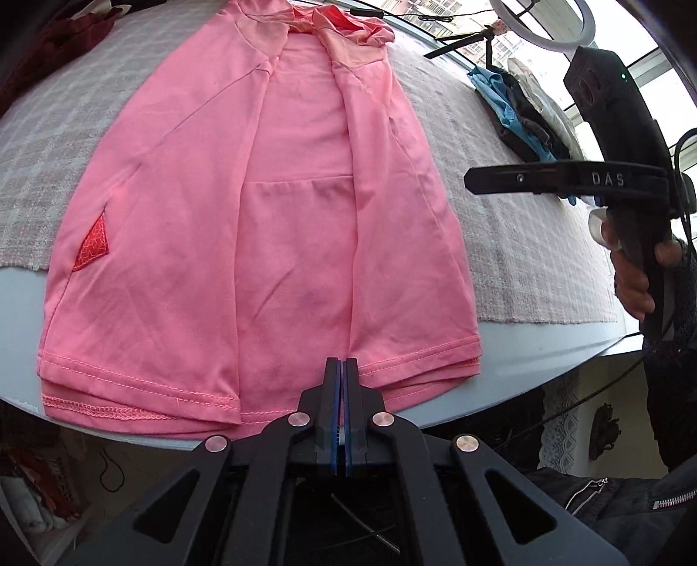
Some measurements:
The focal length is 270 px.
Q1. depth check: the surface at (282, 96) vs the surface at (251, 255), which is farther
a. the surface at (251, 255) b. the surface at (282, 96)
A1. b

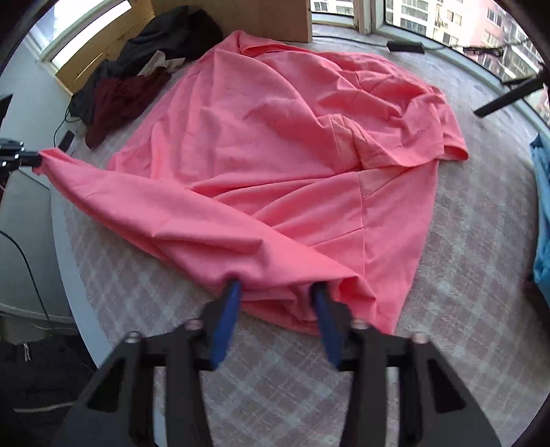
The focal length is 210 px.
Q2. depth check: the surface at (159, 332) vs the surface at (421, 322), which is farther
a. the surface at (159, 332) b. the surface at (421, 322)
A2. a

